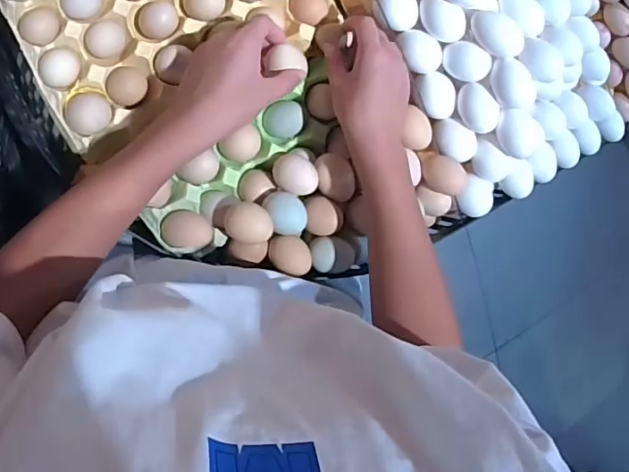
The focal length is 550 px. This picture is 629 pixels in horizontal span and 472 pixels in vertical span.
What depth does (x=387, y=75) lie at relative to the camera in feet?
1.516

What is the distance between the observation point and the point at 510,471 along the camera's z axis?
0.725 feet

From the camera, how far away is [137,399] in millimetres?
240

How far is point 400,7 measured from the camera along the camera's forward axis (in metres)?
0.514

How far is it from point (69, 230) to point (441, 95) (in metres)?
0.375

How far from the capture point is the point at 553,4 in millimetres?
490

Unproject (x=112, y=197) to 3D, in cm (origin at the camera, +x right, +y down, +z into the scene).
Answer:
(-14.2, -2.9, 36.9)

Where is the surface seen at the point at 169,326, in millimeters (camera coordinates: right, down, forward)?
(-81, 51, 296)

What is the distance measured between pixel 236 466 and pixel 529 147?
1.453 feet

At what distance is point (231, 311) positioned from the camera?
0.367 meters

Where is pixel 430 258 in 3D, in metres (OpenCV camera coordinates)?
(0.099, 0.018, 0.459)

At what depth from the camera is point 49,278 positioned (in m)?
0.343

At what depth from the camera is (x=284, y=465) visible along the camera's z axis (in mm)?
234

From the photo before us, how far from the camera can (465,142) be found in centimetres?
53.8
